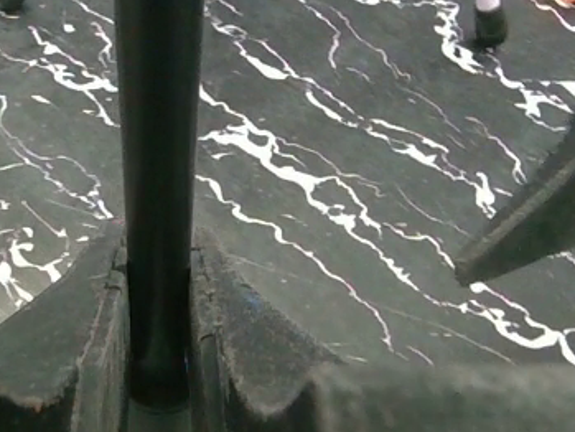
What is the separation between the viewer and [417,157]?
1.332 ft

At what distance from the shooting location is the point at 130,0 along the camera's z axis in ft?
0.246

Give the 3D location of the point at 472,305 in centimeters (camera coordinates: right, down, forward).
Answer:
(8.5, 4.2, 36.1)

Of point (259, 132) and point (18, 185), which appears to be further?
point (259, 132)

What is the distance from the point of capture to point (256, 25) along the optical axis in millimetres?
441

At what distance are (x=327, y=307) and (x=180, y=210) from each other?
25.1 cm

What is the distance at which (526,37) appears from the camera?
1.579 feet

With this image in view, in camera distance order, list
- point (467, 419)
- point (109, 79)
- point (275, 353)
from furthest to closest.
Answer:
point (109, 79) → point (275, 353) → point (467, 419)

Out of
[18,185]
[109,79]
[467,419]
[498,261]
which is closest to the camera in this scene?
[467,419]

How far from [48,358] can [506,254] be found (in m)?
0.182

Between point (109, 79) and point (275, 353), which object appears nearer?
point (275, 353)

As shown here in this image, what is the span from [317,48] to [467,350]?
0.198 metres

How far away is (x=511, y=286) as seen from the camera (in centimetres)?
37.2

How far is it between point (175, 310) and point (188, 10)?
5.2 cm

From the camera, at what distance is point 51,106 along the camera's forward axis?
0.375 meters

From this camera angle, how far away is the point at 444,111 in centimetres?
43.0

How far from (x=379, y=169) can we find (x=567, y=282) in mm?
106

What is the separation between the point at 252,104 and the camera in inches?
15.92

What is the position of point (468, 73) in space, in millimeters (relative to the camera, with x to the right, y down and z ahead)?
(109, -88, 452)

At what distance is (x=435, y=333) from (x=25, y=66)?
0.260m

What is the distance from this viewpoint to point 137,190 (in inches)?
3.73

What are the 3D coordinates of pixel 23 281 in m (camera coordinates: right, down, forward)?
(-0.121, 0.030, 0.317)
